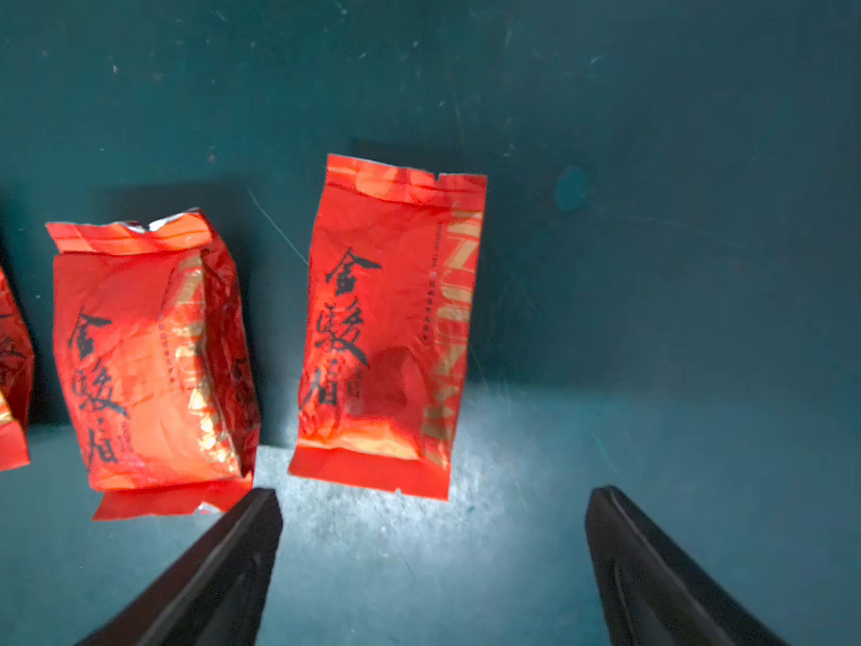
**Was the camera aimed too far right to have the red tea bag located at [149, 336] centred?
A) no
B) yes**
B)

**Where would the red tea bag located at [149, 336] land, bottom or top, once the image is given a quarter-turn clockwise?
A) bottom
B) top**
B)

